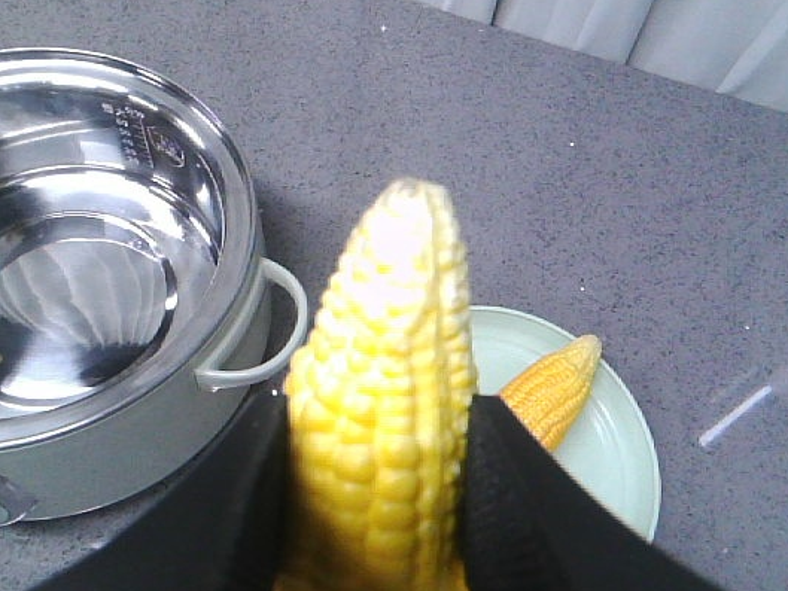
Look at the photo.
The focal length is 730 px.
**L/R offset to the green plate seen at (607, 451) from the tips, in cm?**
Right: 14.1 cm.

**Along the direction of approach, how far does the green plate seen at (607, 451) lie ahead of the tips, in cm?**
27.1 cm.

